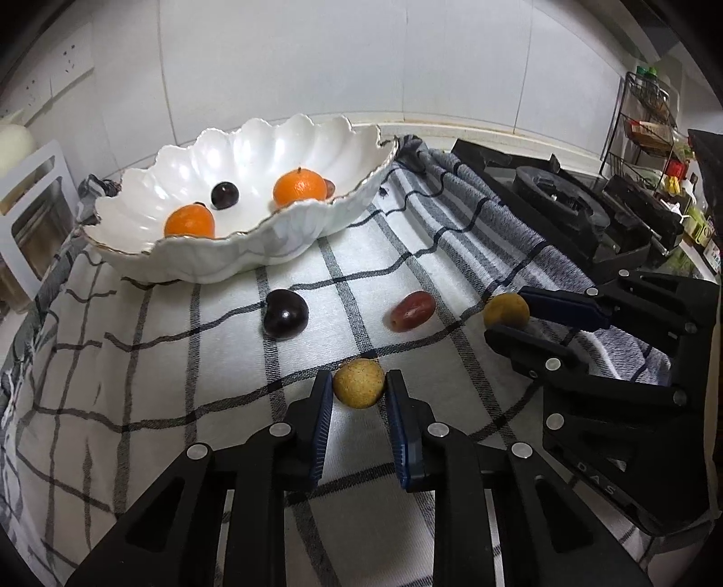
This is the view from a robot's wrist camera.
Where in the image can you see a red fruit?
412,310
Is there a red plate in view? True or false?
false
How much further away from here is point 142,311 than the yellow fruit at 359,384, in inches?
2.3 in
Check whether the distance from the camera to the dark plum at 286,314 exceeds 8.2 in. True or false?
false
